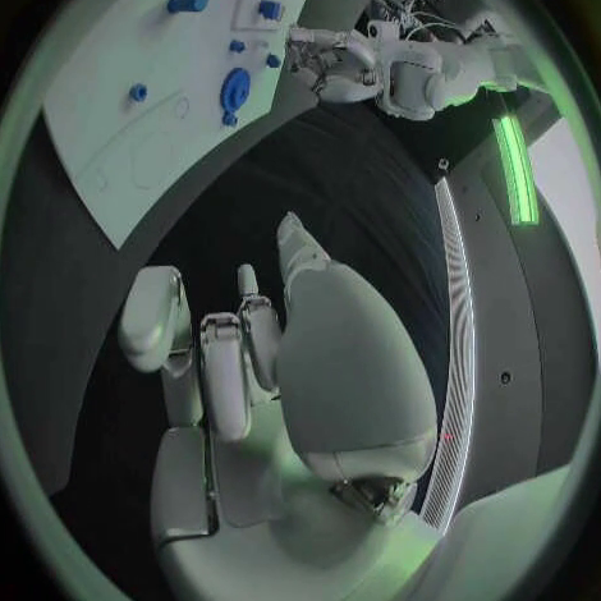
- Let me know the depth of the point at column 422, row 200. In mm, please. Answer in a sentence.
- The point at column 422, row 200 has a depth from the camera of 1480 millimetres.
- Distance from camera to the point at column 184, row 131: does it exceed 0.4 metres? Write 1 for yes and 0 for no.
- 0
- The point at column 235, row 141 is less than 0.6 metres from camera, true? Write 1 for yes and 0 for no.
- 1
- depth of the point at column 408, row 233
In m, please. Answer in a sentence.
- The distance from the camera to the point at column 408, row 233 is 1.166 metres.
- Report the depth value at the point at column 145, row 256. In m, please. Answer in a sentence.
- Looking through the camera, the point at column 145, row 256 is about 0.216 metres away.
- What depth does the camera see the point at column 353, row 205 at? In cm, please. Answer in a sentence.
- The range from the camera to the point at column 353, row 205 is 102.3 centimetres.
